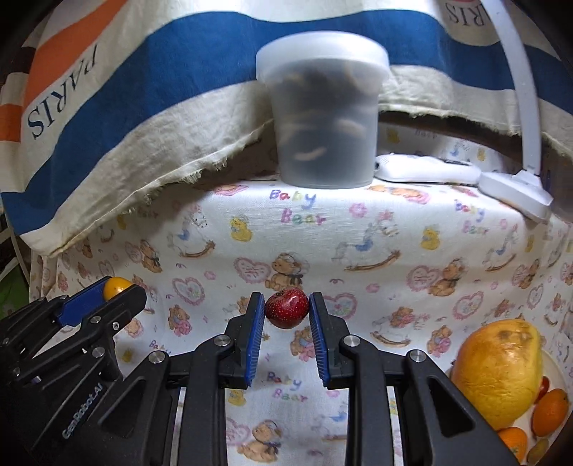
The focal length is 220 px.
Of the small dark-red fruit at (287, 308) and the white tablecloth at (358, 229), is the latter farther from the camera? (yes/no) Yes.
Find the distance between the lidded translucent tub at (322, 118) and the small dark-red fruit at (287, 308). Use inches. Leave out the unit. 4.6
Where along the depth axis is the spot at (347, 345), counting from the camera? Use inches. Leave out the unit. 3.0
is the camera less than 9 inches away from the lidded translucent tub at (322, 118)
(yes/no) Yes.
What is the depth value of the spot at (197, 175)? Use inches. Leave out the unit. 5.1
What depth would a depth sensor at the camera report for the spot at (225, 355)? Use inches. Leave out the unit. 2.8
the depth at the spot at (210, 412)? Use inches. Leave out the unit. 1.7
How far away from the viewer does the spot at (282, 384) sit? Use inches. Leave out the unit. 6.2
